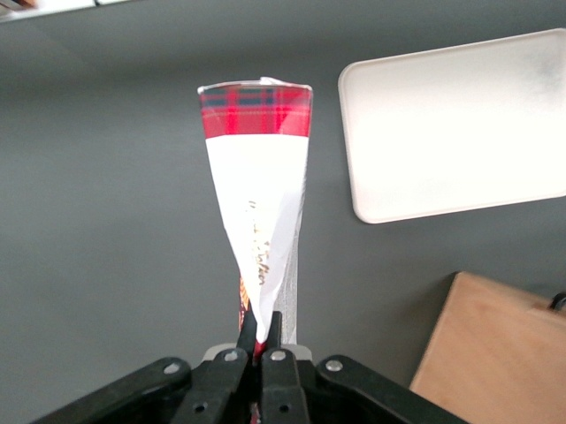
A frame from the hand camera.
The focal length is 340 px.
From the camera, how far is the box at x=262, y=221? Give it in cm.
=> 12.9 centimetres.
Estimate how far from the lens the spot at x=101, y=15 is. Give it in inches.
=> 21.8 inches.
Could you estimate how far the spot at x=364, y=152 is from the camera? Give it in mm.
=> 573 millimetres.
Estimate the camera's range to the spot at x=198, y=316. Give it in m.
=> 0.628 metres.
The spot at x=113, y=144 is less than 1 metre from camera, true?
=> Yes.
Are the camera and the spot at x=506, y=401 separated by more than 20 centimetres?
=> Yes.
